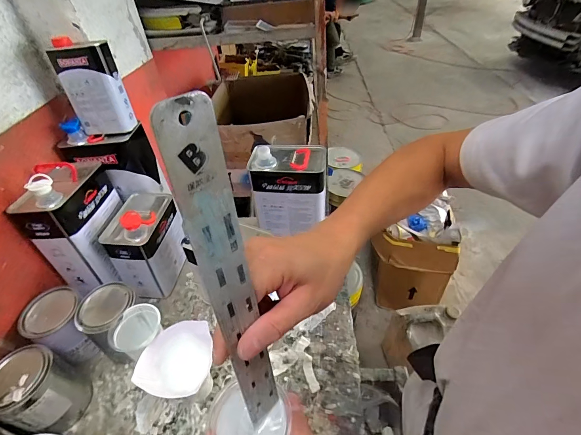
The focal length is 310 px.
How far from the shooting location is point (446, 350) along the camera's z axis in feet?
1.377

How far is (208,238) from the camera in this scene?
0.571 ft

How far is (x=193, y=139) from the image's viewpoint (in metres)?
0.148

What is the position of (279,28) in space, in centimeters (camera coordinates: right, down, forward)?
(-3.3, -54.3, 87.1)

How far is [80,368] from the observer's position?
61.7 centimetres

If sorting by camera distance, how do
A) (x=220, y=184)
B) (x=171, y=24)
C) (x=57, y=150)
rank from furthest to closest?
1. (x=171, y=24)
2. (x=57, y=150)
3. (x=220, y=184)

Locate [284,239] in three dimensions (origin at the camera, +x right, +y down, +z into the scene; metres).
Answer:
(-0.005, 0.018, 0.251)

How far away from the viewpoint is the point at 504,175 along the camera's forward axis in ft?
1.024

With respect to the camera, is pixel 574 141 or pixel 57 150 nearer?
pixel 574 141

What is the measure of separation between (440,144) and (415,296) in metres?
1.197

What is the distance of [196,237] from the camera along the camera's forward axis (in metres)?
0.168

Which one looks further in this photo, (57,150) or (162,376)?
(57,150)

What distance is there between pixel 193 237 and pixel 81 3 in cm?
70.3

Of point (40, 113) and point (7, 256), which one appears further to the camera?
point (40, 113)

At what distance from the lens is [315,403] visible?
1.834 ft

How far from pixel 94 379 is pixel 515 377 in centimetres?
69.4

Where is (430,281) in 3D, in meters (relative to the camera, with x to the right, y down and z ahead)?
(0.600, 0.274, 1.372)

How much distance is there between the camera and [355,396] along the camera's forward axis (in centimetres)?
57.1

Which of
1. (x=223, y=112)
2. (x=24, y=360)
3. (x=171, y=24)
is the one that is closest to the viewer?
(x=24, y=360)

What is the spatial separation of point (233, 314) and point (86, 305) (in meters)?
0.513

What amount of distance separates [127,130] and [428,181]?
632 mm

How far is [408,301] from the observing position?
1448 millimetres

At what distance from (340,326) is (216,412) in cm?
40.5
